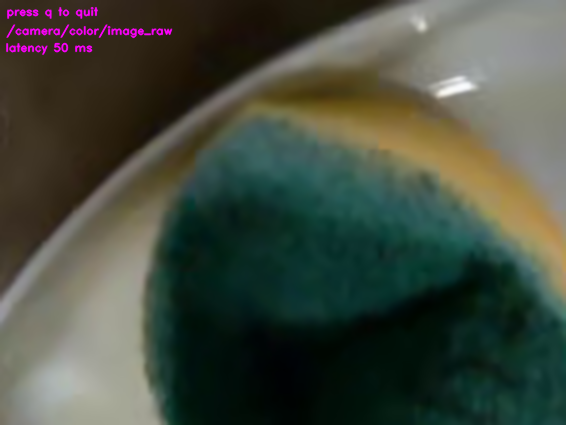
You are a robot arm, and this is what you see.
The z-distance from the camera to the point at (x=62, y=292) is 8.4 centimeters.
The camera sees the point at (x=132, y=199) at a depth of 8.2 centimeters.
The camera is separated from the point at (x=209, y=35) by 8.3 centimeters.
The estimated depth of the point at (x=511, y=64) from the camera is 8.2 centimeters.
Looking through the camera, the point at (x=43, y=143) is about 8.3 centimeters away.
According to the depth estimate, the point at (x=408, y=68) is 8.1 centimeters from the camera.
